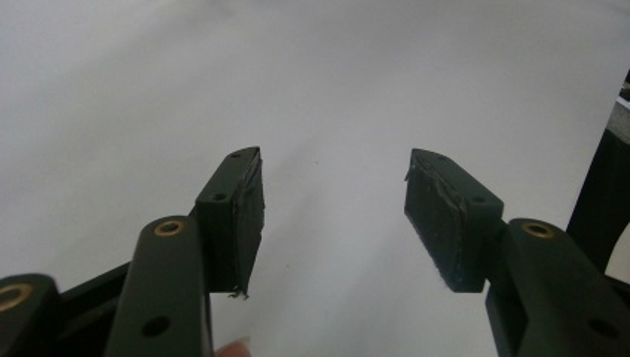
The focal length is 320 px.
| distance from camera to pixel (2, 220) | 0.131 m |
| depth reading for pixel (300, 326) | 0.140 m |
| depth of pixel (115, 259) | 0.135 m |
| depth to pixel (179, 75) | 0.178 m |
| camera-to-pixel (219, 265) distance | 0.081 m |
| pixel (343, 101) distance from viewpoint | 0.196 m |
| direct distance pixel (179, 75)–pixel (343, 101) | 0.095 m |
